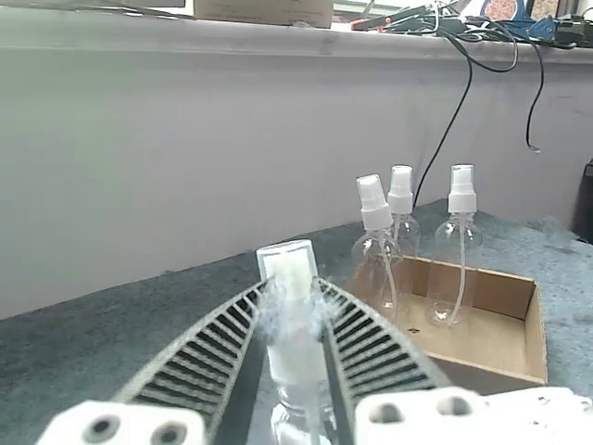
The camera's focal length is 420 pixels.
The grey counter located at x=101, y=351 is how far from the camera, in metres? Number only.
0.363
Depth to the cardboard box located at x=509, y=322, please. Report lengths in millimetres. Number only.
392
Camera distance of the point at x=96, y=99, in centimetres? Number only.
38.8
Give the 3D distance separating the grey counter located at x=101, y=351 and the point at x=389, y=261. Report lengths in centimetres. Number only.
25.8
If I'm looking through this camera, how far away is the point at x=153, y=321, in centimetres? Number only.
40.6
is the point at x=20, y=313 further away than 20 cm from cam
Yes.
